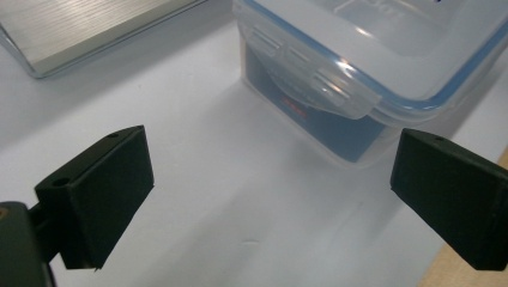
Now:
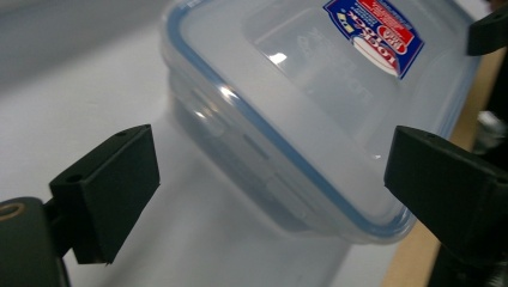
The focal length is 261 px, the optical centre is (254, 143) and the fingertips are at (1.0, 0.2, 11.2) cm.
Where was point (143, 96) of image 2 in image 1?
[224, 68]
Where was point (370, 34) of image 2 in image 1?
out of view
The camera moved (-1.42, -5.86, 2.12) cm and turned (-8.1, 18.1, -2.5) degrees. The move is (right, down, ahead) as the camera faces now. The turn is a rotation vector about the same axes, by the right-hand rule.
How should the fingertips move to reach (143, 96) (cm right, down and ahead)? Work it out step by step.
Same point in image 1: (224, 68)
Lens distortion: small
With the camera's turn undone = (224, 68) rotated by (8.1, -18.1, 2.5) degrees = (134, 13)
Disparity in y = 13 − 96 = -83 px
Pixels from centre = 13 − 143 = -130 px
Depth = (focal length × move down − pixels from centre × move ahead) ÷ disparity = (261 × (-5.86) − (-130) × 2.12) ÷ (-83) = (-1529.46 − (-275.6)) ÷ (-83) = -1253.86 ÷ (-83) = 15.1 cm
Right of the camera = (x − centre x) × depth ÷ focal length = (143 − 254) × 15.1 ÷ 261 = -6.4 cm
Down from the camera = (y − centre y) × depth ÷ focal length = (96 − 143) × 15.1 ÷ 261 = -2.7 cm
From the fingertips = (right, down, depth) − fingertips = (-6.4, -2.7, 15.1) − (1.0, 0.2, 11.2) = (-7.4, -2.9, 3.9) cm
Would closing now pinch that exact spot? no
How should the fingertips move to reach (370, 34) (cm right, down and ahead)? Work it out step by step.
Same point in image 1: out of view, so can't triangulate
Depth by eye ≈ 14.2 cm
Right of the camera = (x − centre x) × depth ÷ focal length = (370 − 254) × 14.2 ÷ 261 = 6.3 cm
Down from the camera = (y − centre y) × depth ÷ focal length = (34 − 143) × 14.2 ÷ 261 = -5.9 cm
From the fingertips = (right, down, depth) − fingertips = (6.3, -5.9, 14.2) − (1.0, 0.2, 11.2) = (5.3, -6.1, 3.0) cm
Would closing now pinch that exact spot? no
